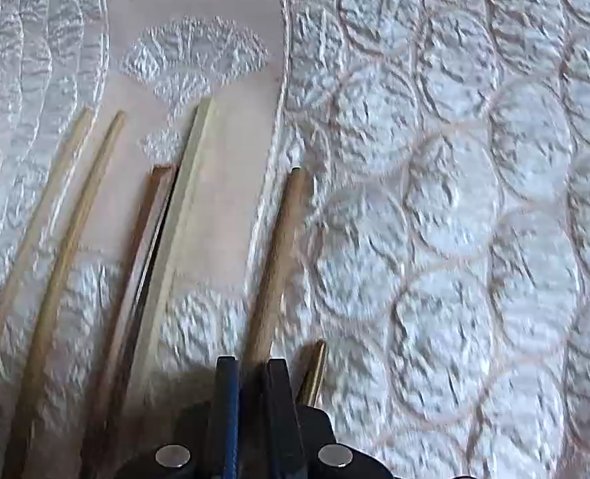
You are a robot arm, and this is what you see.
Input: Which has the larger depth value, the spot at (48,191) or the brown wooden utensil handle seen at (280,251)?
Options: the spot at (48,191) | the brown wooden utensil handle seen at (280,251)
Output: the spot at (48,191)
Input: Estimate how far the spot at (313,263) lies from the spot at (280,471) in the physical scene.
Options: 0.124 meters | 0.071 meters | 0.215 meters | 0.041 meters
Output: 0.071 meters
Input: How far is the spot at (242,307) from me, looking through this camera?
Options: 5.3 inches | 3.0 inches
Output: 5.3 inches
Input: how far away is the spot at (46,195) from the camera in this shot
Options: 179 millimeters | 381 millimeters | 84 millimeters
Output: 179 millimeters
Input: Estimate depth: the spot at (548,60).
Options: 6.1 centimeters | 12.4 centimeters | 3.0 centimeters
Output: 12.4 centimeters
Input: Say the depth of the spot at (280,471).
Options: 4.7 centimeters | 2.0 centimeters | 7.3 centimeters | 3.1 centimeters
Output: 7.3 centimeters
